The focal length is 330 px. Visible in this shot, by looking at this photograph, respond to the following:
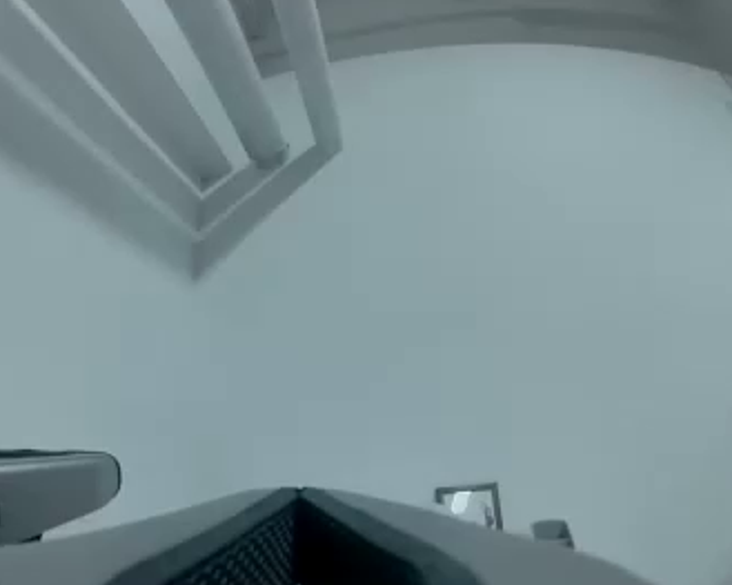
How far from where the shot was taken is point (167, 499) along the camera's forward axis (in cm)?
66.3

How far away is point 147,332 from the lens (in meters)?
0.724

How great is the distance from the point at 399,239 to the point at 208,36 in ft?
2.332

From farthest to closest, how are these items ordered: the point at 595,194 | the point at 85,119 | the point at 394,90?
the point at 394,90 → the point at 595,194 → the point at 85,119

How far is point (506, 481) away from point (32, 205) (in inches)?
46.08

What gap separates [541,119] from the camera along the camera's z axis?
1070mm

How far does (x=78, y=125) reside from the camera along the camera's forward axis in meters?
0.551

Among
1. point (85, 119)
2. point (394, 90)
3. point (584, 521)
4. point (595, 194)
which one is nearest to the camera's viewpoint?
point (85, 119)

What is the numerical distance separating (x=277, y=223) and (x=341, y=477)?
75.1 centimetres

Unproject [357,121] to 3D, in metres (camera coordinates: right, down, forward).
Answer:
(-0.017, -0.597, 1.126)

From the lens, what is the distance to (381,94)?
3.811 feet

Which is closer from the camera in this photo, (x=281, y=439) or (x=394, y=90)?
(x=281, y=439)

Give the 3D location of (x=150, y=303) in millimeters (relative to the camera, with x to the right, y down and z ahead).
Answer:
(-552, 21, 751)

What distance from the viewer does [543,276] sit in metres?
0.885

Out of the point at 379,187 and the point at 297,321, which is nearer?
the point at 297,321

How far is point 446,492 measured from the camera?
2.340ft

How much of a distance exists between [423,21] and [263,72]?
878mm

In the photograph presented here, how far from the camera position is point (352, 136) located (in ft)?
3.616

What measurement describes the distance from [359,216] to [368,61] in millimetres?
754

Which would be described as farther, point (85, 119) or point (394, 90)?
point (394, 90)

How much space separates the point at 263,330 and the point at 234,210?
0.437 metres

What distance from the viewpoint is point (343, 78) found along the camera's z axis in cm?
121.4

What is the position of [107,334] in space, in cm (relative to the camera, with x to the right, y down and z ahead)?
(-55.6, 8.4, 59.1)
